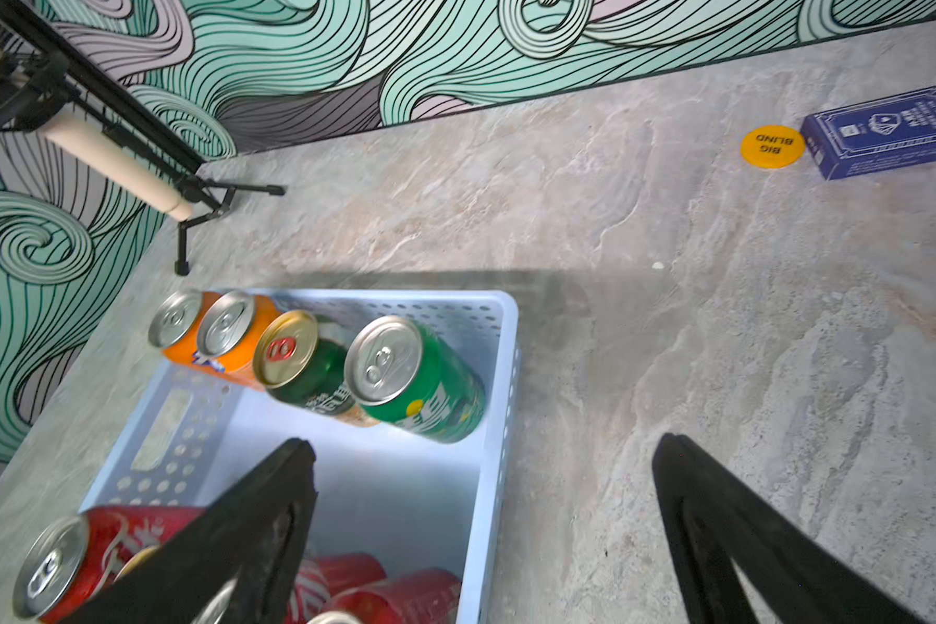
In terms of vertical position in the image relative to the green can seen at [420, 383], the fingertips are further down.
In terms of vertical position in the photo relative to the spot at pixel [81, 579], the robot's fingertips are further up.
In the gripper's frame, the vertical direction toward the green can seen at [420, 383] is down.
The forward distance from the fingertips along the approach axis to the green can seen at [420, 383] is 10.7 cm.
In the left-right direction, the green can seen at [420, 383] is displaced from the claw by 3.6 cm left.
